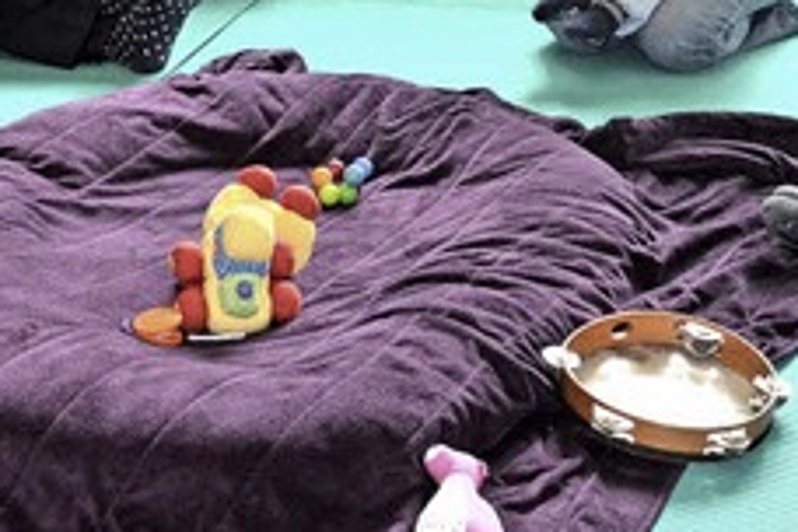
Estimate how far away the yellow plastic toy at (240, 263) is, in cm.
228.1
